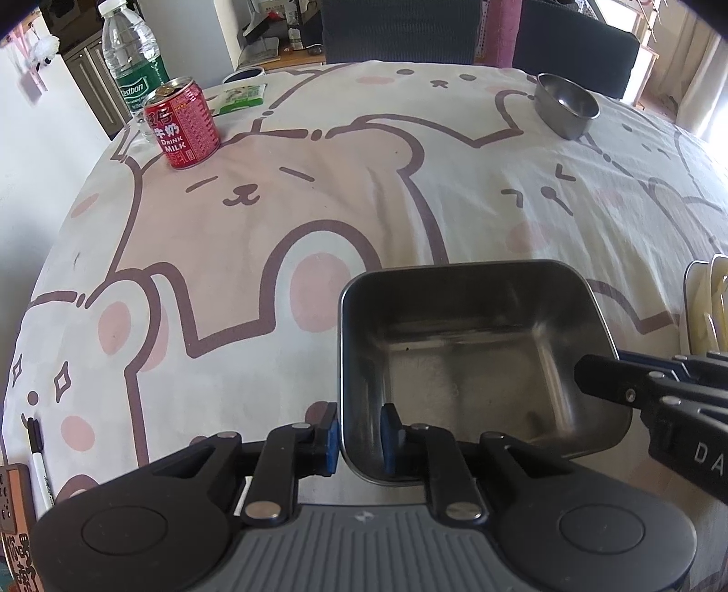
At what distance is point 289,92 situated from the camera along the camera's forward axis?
35.4 cm

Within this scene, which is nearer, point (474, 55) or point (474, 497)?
point (474, 497)

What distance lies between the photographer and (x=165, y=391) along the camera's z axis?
0.21m

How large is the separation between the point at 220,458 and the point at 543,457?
3.30 inches

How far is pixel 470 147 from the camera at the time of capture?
289mm

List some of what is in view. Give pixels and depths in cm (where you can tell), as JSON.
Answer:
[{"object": "water bottle", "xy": [132, 50]}, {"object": "pen", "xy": [39, 460]}, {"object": "green packet", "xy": [241, 98], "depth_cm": 35.4}, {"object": "bear-print tablecloth", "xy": [273, 219], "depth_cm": 26.0}, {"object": "square steel tray", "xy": [478, 355], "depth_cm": 19.2}, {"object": "red milk can", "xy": [182, 123], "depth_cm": 25.5}]

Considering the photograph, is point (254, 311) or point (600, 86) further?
point (600, 86)

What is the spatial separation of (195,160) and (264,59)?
188.5 cm

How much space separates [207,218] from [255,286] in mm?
96

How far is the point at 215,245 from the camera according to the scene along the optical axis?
254 mm

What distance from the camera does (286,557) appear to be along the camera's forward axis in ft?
0.15

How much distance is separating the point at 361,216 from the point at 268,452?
212 millimetres

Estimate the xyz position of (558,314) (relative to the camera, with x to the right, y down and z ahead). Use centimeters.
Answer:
(11.3, -1.0, 17.4)

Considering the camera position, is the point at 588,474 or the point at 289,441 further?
the point at 289,441

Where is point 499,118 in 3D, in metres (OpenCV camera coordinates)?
(0.157, -0.246, 0.313)

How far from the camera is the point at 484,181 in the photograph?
0.27 metres

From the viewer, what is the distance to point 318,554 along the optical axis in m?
0.05

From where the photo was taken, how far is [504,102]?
13.00 inches
